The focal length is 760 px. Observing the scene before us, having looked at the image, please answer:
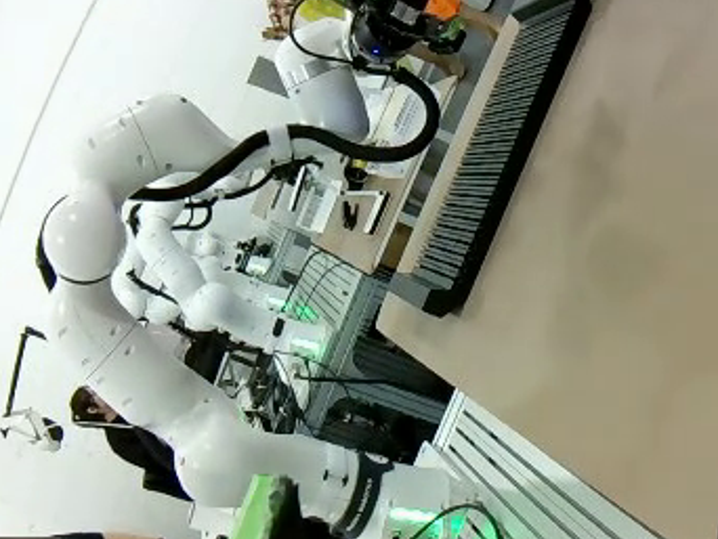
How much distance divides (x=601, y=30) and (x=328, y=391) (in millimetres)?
1498

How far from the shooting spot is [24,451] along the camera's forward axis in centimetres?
504.1

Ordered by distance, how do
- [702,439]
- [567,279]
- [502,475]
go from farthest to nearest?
1. [502,475]
2. [567,279]
3. [702,439]

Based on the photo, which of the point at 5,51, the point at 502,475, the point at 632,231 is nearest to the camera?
the point at 632,231

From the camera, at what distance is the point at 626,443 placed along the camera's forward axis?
0.53m

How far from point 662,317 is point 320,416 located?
168.8 centimetres

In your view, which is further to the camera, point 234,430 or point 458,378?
point 234,430

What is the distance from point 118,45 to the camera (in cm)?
466.8

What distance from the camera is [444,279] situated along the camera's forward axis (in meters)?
0.94

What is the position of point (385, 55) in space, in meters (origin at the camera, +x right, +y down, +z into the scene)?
(0.028, -0.267, 0.921)

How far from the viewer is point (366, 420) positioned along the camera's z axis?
93.98 inches

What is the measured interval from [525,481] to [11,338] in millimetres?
4922

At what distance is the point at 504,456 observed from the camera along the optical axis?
97.9 centimetres

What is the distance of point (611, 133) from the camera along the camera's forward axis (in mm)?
735

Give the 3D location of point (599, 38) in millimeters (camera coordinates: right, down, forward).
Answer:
(284, -281, 852)

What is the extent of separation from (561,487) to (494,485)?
0.16 meters

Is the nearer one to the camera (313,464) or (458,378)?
(458,378)

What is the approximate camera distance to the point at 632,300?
588 mm

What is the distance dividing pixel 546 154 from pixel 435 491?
50.6cm

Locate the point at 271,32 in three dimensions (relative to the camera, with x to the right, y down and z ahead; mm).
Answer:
(-576, -1472, 4580)

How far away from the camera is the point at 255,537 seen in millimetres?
126

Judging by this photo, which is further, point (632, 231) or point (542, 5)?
point (542, 5)

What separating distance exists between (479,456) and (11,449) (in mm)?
4916
